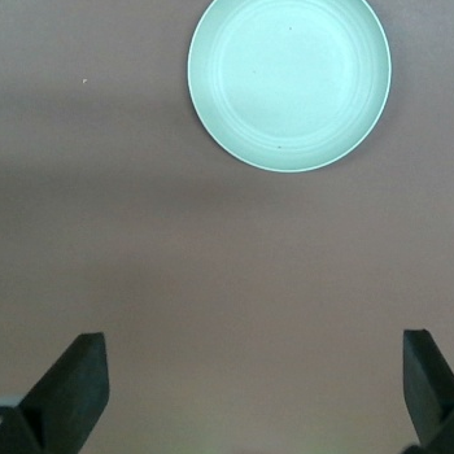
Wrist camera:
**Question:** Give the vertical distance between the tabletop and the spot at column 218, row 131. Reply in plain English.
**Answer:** Its height is 1.6 centimetres.

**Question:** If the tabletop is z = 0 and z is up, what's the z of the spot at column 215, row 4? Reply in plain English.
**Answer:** It's 1.7 centimetres up.

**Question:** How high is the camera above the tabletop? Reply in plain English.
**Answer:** The camera is at 59.5 centimetres.

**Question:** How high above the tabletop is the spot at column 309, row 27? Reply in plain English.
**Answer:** It's 0.0 centimetres up.

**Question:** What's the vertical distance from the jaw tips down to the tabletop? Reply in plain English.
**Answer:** The tips are 44.5 centimetres up.

